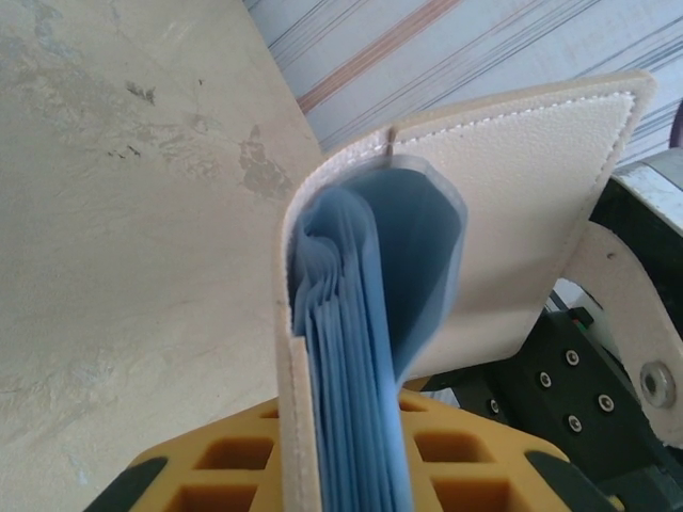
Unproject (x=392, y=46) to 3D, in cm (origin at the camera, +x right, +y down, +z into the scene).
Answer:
(8.8, -33.2, 66.3)

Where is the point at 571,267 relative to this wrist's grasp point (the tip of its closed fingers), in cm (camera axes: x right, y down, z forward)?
(7.0, -3.0, 3.1)

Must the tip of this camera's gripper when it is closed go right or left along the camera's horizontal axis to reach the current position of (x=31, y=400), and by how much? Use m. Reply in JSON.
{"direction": "left", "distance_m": 0.172}

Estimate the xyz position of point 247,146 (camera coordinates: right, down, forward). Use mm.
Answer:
(-110, -130, 506)

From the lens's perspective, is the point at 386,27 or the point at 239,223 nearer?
the point at 239,223

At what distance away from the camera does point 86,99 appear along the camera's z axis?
0.34m

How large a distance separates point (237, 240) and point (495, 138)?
0.37 m

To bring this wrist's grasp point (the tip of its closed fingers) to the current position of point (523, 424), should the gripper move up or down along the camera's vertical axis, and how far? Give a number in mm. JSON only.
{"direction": "down", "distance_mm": 30}

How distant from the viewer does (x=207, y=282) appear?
370 millimetres

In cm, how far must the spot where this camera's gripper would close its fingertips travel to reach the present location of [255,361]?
30.1

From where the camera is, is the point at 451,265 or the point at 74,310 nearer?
the point at 451,265

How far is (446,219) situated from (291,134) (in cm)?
56.4

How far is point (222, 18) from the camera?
1.920 feet

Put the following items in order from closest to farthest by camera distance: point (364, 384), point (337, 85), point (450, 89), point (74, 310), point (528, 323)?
1. point (364, 384)
2. point (528, 323)
3. point (74, 310)
4. point (450, 89)
5. point (337, 85)

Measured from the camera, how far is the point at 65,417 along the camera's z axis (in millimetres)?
239

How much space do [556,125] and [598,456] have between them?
0.11 metres

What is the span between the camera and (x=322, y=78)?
718 millimetres

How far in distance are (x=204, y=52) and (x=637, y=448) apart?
55.7 centimetres

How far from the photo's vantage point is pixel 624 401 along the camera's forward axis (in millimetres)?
124

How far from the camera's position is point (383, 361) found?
0.198 ft

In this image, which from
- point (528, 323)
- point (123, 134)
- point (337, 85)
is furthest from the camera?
point (337, 85)

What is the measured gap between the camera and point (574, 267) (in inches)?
4.87

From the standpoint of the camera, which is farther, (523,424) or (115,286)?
(115,286)

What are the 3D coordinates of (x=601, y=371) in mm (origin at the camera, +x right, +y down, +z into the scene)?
(84, 38, 130)

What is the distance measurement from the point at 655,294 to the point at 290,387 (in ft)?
0.32

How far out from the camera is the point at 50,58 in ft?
1.08
